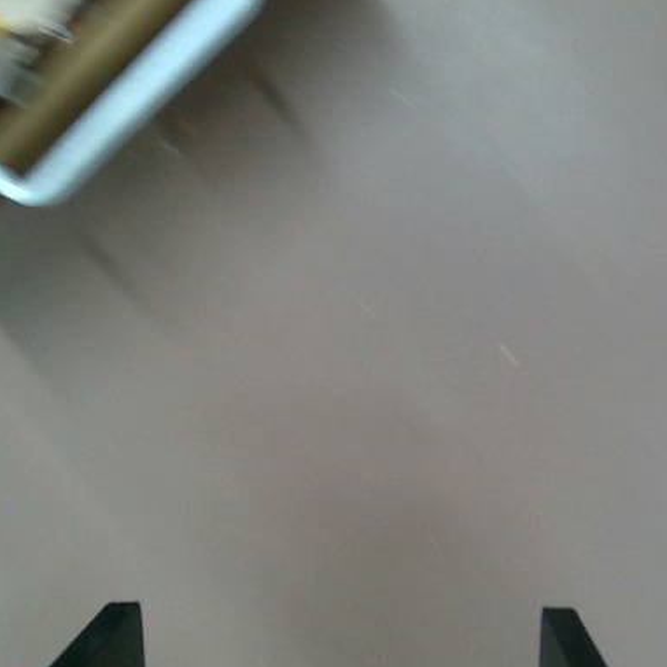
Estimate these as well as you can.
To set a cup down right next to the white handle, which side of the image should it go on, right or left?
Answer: Left
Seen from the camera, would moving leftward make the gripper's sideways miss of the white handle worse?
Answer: No
